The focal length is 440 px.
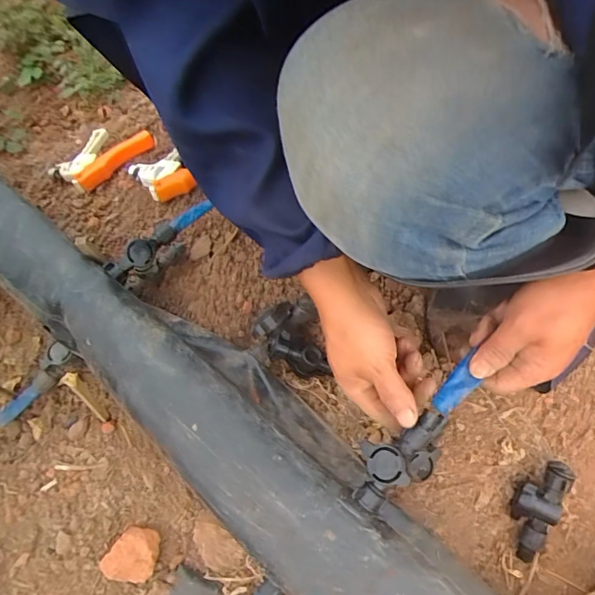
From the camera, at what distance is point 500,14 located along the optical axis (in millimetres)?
179

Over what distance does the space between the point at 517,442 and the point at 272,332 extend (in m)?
0.28

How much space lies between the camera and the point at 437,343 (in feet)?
1.59

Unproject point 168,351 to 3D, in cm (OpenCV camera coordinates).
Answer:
(-12.4, 5.2, 42.0)

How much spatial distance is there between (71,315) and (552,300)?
17.32 inches

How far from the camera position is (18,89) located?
1019 millimetres

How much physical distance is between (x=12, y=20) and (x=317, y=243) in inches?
39.41

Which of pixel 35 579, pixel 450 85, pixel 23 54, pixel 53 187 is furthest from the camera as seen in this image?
pixel 23 54

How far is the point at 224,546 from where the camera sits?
408 millimetres

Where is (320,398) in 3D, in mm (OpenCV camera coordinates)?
(25, 110, 475)

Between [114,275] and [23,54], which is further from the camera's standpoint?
[23,54]

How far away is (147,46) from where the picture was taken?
0.31 meters

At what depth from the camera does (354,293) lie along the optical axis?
351 mm

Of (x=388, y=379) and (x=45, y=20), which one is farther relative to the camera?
(x=45, y=20)

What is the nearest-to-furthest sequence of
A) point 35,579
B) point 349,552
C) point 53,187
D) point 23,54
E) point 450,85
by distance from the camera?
point 450,85 → point 349,552 → point 35,579 → point 53,187 → point 23,54

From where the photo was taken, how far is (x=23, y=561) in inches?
17.13

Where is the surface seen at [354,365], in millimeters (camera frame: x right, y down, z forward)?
(45, 54, 350)

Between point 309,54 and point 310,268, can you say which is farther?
point 310,268

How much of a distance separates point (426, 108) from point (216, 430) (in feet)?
1.03

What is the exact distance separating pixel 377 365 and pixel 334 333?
0.141 feet

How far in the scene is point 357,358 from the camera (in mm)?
347

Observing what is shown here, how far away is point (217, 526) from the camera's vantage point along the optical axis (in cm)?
41.0

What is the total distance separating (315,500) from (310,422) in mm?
102
